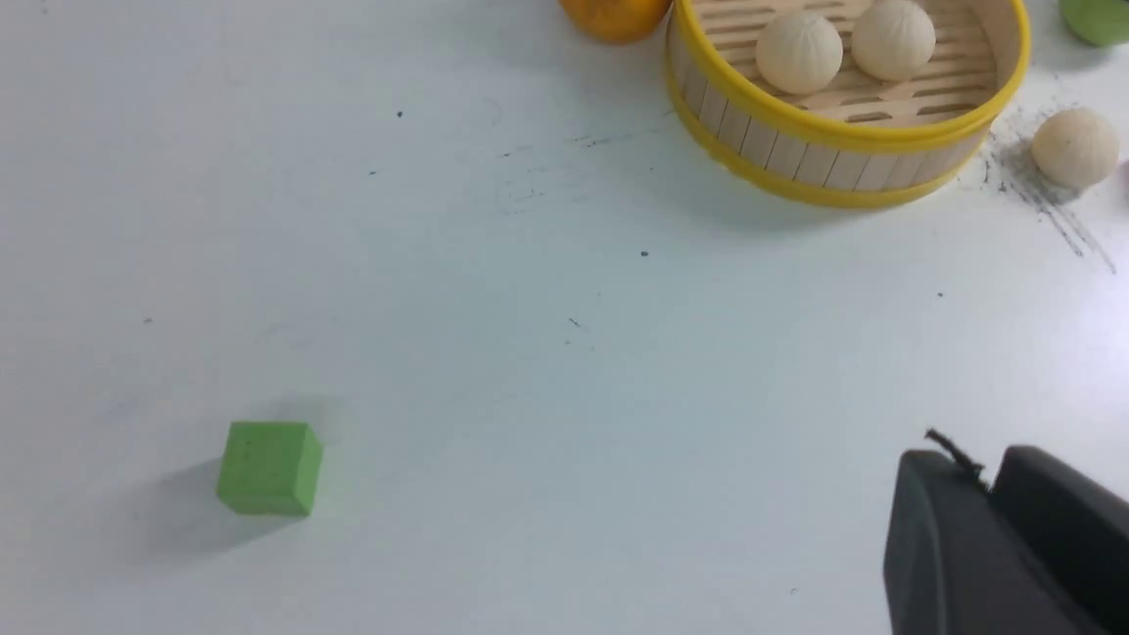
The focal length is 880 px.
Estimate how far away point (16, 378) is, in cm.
45.4
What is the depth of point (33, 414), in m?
0.45
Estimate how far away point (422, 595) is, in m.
0.42
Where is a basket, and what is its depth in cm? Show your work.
Pixel: (864, 144)
Endpoints: (667, 68), (1025, 68)
Apparent size = 1025 - 667 = 358 px
True size ~ 21.6 cm
Depth = focal length * true size / apparent size = 880 * 21.6 / 358 = 53.1 cm
